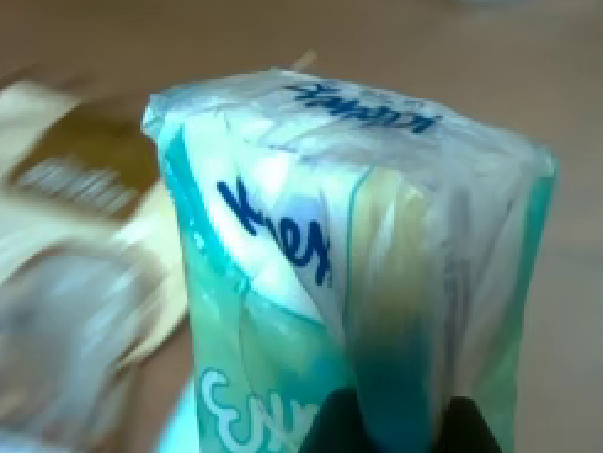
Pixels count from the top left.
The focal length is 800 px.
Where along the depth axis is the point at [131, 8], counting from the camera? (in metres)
0.458 metres.
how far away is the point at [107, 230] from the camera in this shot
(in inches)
15.7 inches.
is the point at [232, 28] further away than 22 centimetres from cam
Yes.
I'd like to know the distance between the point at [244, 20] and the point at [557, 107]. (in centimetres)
17.6 centimetres.
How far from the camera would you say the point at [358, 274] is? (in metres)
0.086 metres.
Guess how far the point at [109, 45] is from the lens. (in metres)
0.457 metres.
